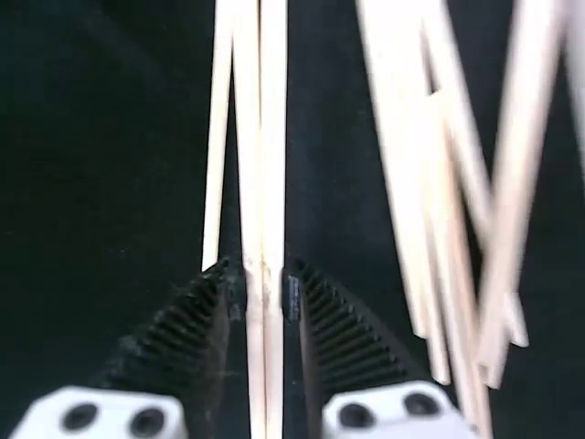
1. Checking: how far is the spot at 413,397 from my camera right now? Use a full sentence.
The spot at 413,397 is at a depth of 0.079 m.
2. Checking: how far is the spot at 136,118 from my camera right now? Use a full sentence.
The spot at 136,118 is at a depth of 0.143 m.
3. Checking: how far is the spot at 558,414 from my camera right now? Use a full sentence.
The spot at 558,414 is at a depth of 0.201 m.
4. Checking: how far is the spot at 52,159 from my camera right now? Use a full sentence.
The spot at 52,159 is at a depth of 0.146 m.
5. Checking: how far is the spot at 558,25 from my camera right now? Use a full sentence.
The spot at 558,25 is at a depth of 0.139 m.
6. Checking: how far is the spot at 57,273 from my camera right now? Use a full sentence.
The spot at 57,273 is at a depth of 0.160 m.
